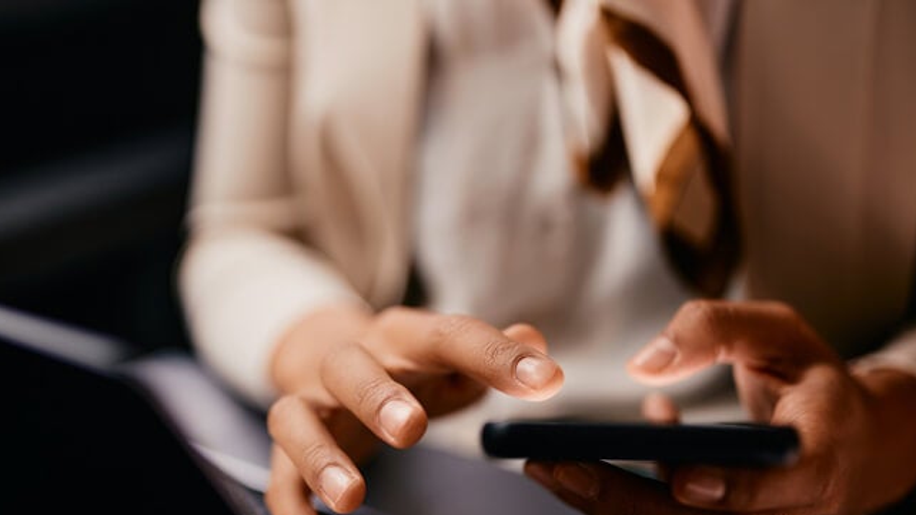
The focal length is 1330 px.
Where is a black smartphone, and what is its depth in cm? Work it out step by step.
Position in the image: (644, 442)
Endpoints: (481, 440), (798, 445)
Apparent size = sqrt((798 - 481)^2 + (445 - 440)^2) = 317 px
Real size: about 14.0 cm
Distance from the camera = focal length * real size / apparent size = 1330 * 14.0 / 317 = 58.7 cm
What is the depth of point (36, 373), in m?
0.65
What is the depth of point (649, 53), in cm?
78.4
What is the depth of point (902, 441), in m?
0.79
